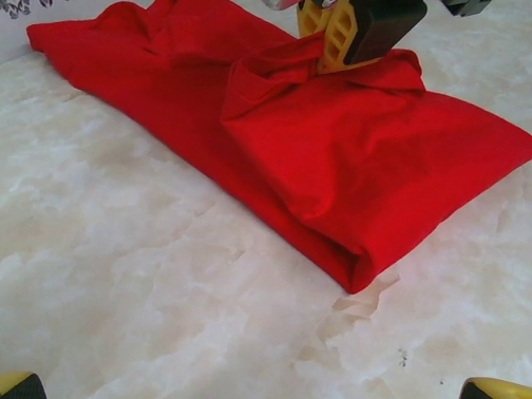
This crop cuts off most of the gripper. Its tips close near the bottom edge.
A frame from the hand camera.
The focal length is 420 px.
Operator: How far do the fingertips need to slide left or right to match up with the red cloth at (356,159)?
Robot: 66 millimetres to the right.
Operator: For the red cloth, give the up-or-down offset from the gripper's boresight in the wrist image.
Robot: 6 millimetres up.
Operator: Along the line the hand is pointing, how far ahead of the fingertips does the red cloth lie?
Robot: Around 187 millimetres.
